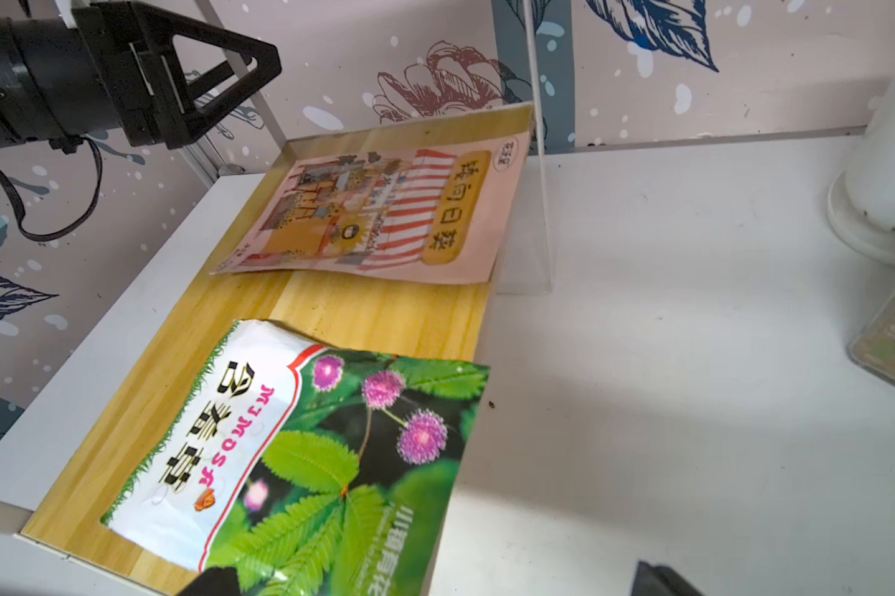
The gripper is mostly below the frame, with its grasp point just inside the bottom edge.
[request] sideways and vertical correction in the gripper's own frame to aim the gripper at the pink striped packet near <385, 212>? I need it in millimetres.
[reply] 30 millimetres to the left, 45 millimetres up
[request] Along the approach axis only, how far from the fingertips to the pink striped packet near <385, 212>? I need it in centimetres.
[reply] Roughly 18.8 centimetres
